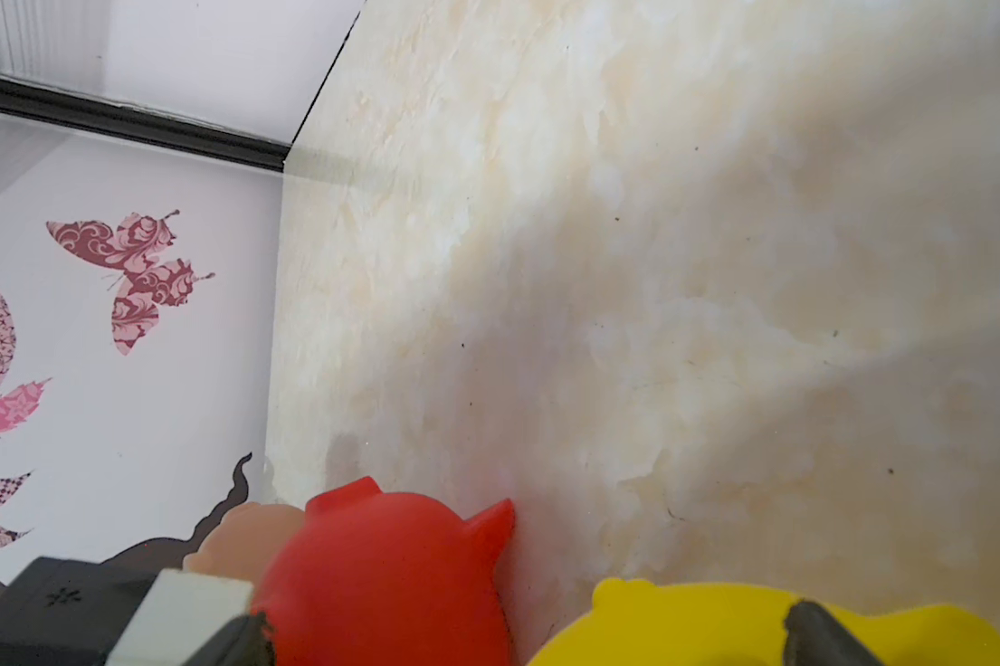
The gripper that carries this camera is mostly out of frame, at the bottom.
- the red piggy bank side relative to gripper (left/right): Left
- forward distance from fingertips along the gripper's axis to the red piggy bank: 0.091m
